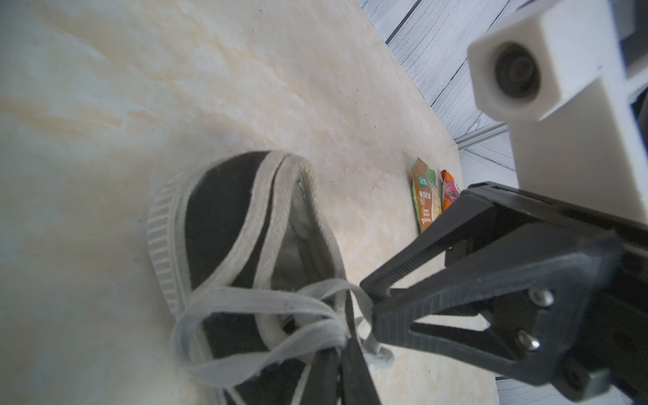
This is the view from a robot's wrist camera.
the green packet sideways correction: Right by 0.16 m.
